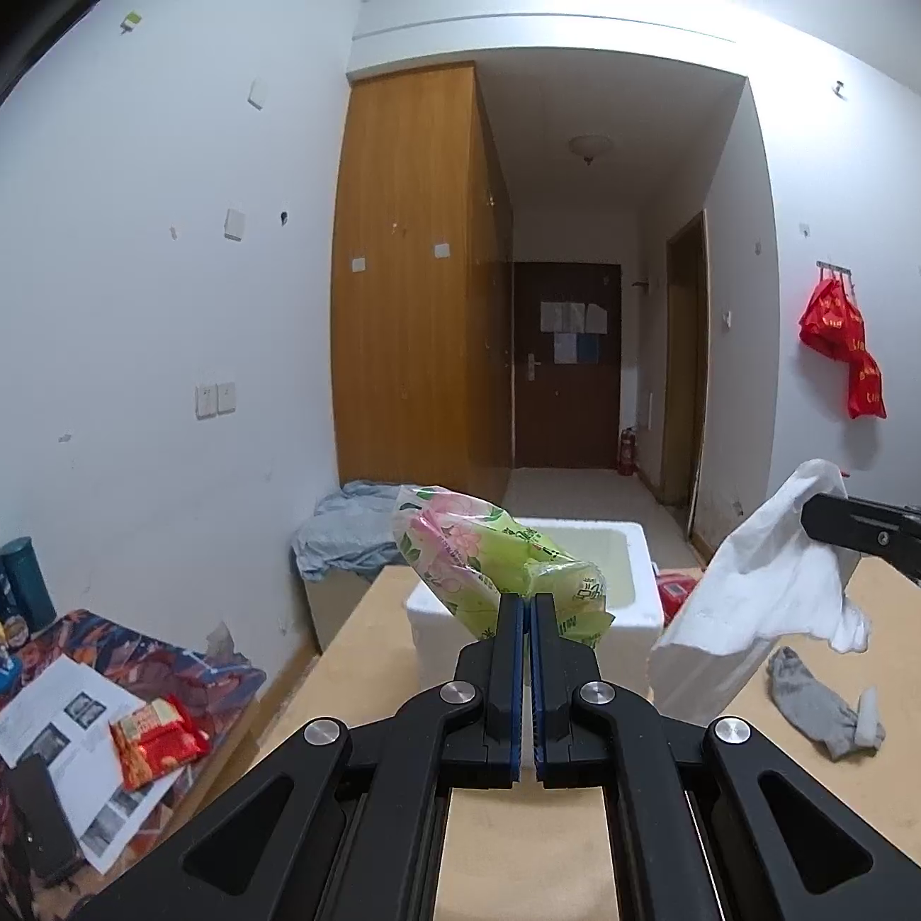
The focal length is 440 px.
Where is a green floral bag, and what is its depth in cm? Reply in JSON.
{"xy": [478, 559], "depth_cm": 13.2}
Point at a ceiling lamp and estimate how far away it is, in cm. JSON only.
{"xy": [589, 148], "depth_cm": 217.0}
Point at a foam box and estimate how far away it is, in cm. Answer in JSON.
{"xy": [633, 567], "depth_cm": 33.6}
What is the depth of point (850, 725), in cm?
29.4
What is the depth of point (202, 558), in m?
0.929
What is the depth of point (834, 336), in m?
1.322
